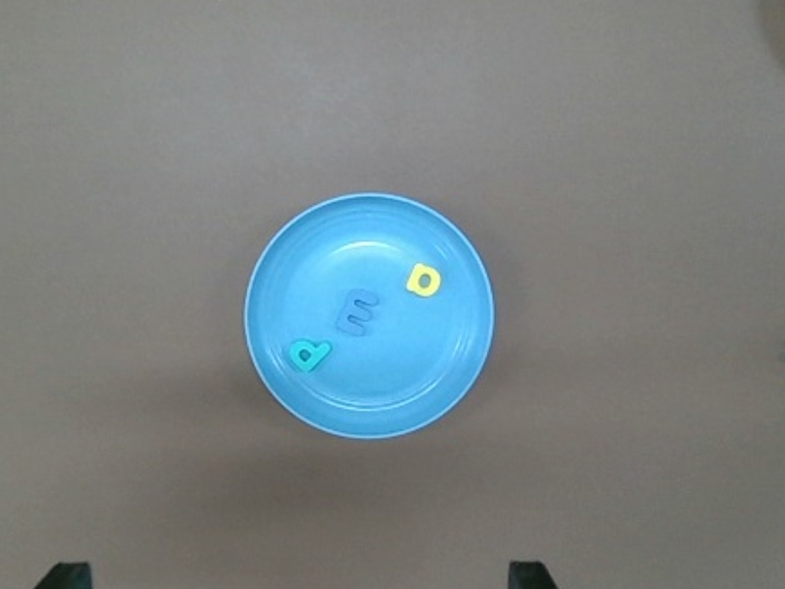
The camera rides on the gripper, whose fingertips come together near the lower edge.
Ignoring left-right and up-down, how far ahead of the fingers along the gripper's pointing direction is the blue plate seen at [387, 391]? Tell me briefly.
Close to 41.8 centimeters.

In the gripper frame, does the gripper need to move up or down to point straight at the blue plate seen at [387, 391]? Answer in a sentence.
Go down.

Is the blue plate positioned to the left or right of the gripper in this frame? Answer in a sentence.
I'm going with right.

